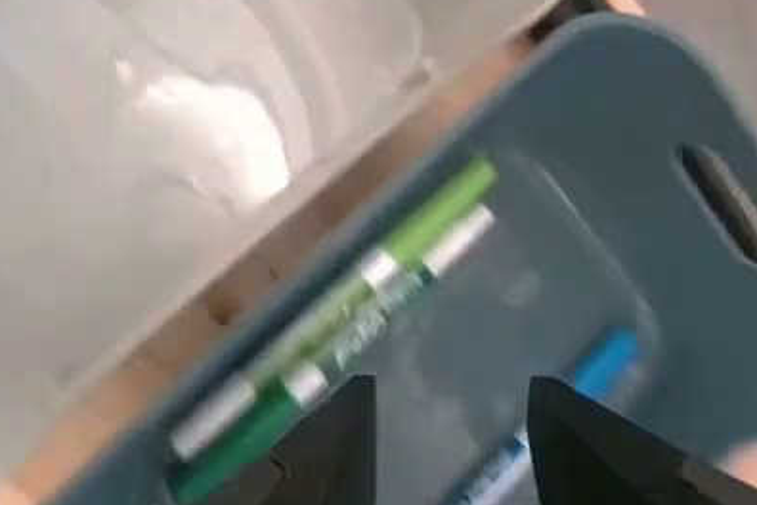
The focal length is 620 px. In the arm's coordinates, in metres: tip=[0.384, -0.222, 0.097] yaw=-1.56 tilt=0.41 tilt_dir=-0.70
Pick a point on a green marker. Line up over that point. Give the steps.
Green marker: at (337, 347)
Going straight down, the gripper lands at: (350, 333)
Error right in the picture ≈ -0.004 m
Error up in the picture ≈ -0.004 m
Picture right, in the arm's axes = (cos(yaw), sin(yaw)) = (cos(-1.56), sin(-1.56)) = (0.011, -1.000)
Picture up, in the arm's axes = (-sin(yaw), cos(yaw)) = (1.000, 0.011)
Move = error right × picture right + error up × picture up = -0.004 × (0.011, -1.000) + (-0.004) × (1.000, 0.011) = (-0.004, 0.004) m
New position = tip + move = (0.384, -0.222) + (-0.004, 0.004) = (0.380, -0.218) m
Distance to move = √((-0.004)² + 0.004²) = 0.006 m
Lined up already (within 0.02 m)? 0.006 < 0.02, so yes
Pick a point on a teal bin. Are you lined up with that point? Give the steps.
Teal bin: at (679, 287)
Going straight down, the gripper lands at: (350, 333)
Error right in the picture ≈ 0.109 m
Error up in the picture ≈ 0.015 m
Picture right, in the arm's axes = (cos(yaw), sin(yaw)) = (cos(-1.56), sin(-1.56)) = (0.011, -1.000)
Picture up, in the arm's axes = (-sin(yaw), cos(yaw)) = (1.000, 0.011)
Move = error right × picture right + error up × picture up = 0.109 × (0.011, -1.000) + 0.015 × (1.000, 0.011) = (0.016, -0.109) m
New position = tip + move = (0.384, -0.222) + (0.016, -0.109) = (0.400, -0.331) m
Distance to move = √(0.016² + (-0.109)²) = 0.110 m
Lined up (within 0.02 m)? 0.110 ≥ 0.02, so no
